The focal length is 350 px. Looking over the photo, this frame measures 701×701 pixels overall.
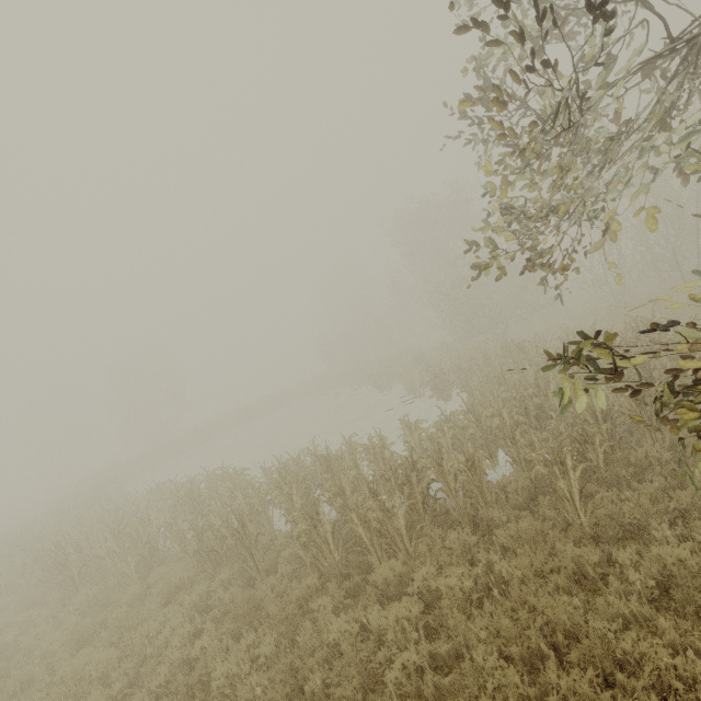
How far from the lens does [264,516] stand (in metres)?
10.5

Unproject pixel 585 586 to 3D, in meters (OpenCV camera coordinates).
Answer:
(3.43, 3.45, 5.12)

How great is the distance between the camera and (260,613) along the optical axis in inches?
279

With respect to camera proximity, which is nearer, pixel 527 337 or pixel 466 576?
pixel 466 576

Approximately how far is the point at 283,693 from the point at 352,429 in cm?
1573

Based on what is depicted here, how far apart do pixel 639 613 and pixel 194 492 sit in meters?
12.8

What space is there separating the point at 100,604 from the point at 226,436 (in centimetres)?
2629

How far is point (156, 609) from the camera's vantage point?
8602 mm

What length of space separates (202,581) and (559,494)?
800 cm

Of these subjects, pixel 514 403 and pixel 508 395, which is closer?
pixel 514 403

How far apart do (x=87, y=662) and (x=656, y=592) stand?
9986 mm

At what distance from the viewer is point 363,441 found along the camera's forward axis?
17484mm

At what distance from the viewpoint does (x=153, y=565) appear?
1094 centimetres

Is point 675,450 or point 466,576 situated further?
point 675,450

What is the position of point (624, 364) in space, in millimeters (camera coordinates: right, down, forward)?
(2798, 140, 3574)

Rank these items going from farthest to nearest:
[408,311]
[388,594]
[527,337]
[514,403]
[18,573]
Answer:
[408,311]
[527,337]
[18,573]
[514,403]
[388,594]

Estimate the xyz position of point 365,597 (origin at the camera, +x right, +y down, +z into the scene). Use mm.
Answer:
(268, 4481, 6359)

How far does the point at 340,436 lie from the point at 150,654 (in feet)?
45.0

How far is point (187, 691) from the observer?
5926mm

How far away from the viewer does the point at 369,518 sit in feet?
22.1

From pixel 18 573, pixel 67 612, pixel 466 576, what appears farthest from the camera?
pixel 18 573

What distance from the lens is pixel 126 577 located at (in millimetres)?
10008

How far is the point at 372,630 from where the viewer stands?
18.3 ft
